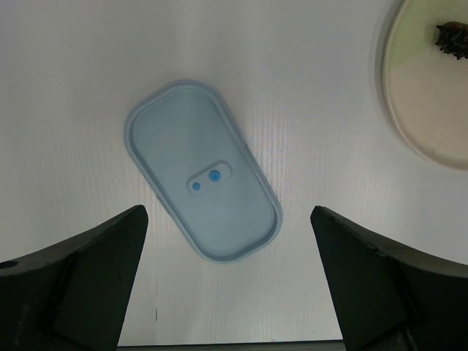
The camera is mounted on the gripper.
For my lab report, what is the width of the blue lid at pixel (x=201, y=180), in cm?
Around 10.1 cm across.
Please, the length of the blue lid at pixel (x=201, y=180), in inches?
I make the blue lid at pixel (x=201, y=180) about 7.3 in.
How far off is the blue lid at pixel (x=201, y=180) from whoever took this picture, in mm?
The blue lid at pixel (x=201, y=180) sits about 283 mm away.
